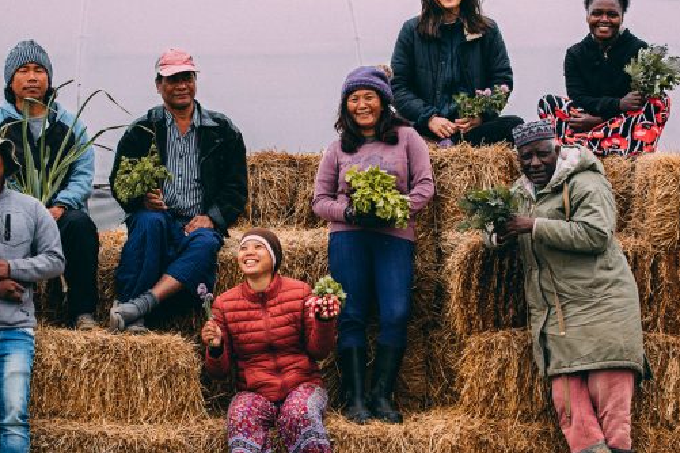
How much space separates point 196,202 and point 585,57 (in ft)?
8.23

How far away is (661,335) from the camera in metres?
6.61

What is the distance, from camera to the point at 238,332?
20.9 ft

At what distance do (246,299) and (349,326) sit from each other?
0.59 meters

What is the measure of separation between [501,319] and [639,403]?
81cm

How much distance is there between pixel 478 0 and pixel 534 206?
1794 mm

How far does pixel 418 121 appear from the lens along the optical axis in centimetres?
758

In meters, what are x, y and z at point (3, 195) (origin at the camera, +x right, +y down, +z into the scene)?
(-1.70, -0.15, 6.42)

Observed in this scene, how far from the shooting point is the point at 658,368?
6526 mm

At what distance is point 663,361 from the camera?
21.4 feet

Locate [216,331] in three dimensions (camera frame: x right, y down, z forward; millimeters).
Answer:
(-606, 516, 6270)

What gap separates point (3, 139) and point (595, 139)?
335cm

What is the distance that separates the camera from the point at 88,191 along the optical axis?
7.16 m

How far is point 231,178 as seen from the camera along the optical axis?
723 centimetres

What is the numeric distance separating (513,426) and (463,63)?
7.65 feet

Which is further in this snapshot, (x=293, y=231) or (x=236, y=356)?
(x=293, y=231)

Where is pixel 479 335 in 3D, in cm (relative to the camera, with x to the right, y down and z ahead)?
(71, 56, 655)

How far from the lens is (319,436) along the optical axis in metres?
6.12

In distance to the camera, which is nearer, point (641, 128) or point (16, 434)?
point (16, 434)

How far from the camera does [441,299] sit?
707 centimetres

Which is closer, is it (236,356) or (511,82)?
(236,356)
